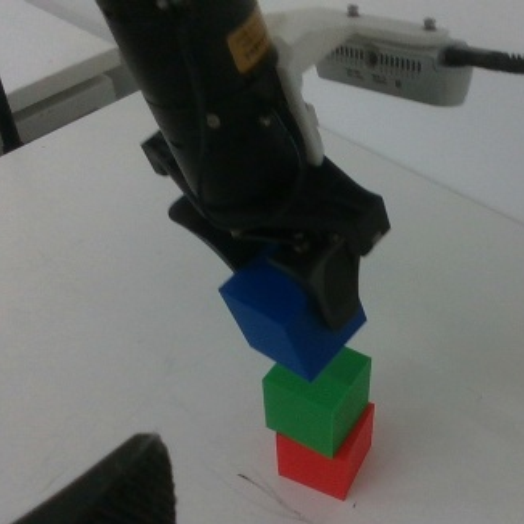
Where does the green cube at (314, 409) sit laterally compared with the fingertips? left: 3.1cm
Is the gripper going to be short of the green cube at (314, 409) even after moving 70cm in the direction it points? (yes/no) no
